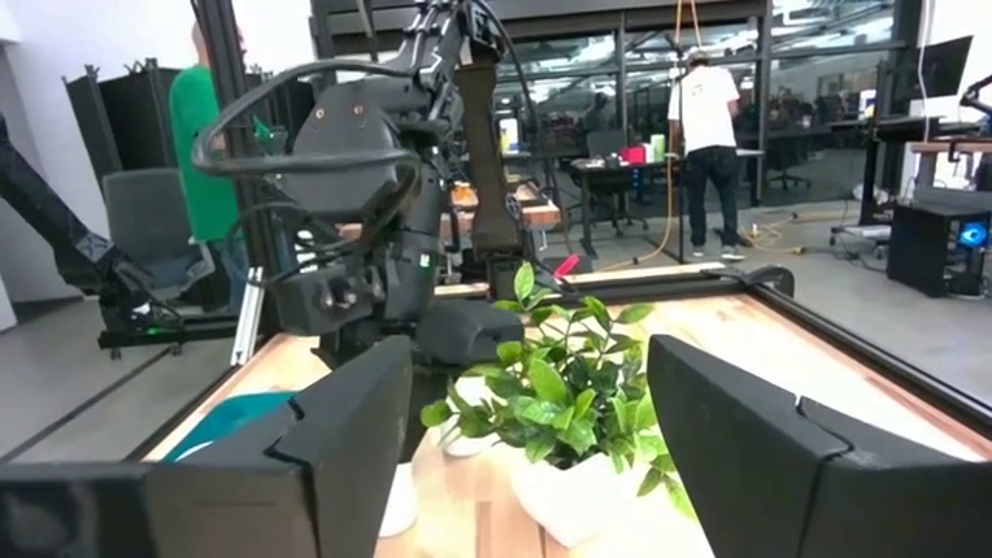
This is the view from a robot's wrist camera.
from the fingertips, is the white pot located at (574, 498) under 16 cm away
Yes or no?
No
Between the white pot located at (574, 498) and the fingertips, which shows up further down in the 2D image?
The white pot located at (574, 498) is further down in the 2D image.
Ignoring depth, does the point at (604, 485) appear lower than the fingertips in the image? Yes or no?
Yes.
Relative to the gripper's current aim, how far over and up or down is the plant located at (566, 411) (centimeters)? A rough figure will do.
Shift it 3 cm to the right and 12 cm down.
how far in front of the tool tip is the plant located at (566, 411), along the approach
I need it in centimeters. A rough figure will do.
I'd say 16 cm.
